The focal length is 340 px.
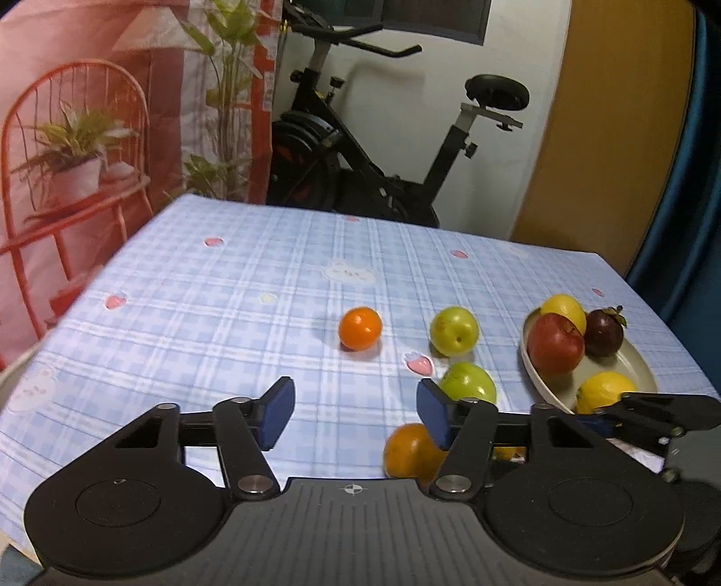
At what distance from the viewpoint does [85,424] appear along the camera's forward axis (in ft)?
0.604

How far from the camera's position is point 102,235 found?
0.662 m

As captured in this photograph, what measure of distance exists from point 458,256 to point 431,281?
0.100m

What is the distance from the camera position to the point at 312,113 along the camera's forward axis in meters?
1.089

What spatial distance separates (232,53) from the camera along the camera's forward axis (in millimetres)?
747

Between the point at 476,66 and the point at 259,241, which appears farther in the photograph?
the point at 476,66

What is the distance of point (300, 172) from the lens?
1.196 m

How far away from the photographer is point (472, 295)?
0.395 m

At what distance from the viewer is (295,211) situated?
528mm

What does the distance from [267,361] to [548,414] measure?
0.230m

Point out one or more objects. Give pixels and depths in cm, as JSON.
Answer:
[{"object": "exercise bike", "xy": [357, 150], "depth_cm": 109.3}, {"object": "red apple", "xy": [555, 345], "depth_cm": 25.5}, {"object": "cream plate", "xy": [640, 367], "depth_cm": 29.1}, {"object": "dark mangosteen", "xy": [604, 332], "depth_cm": 29.6}, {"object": "pink printed curtain", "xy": [90, 135], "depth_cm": 51.2}]

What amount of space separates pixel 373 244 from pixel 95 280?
0.372 meters

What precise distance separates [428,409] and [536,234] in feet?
2.330

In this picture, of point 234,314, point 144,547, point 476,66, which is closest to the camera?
point 144,547

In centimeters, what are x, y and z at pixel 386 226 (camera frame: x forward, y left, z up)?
(52.3, -5.2, 12.2)

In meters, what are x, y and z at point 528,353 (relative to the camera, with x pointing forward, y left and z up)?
(0.283, -0.164, -0.047)

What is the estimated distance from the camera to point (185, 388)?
0.235 metres

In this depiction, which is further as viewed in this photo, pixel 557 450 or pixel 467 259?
pixel 467 259
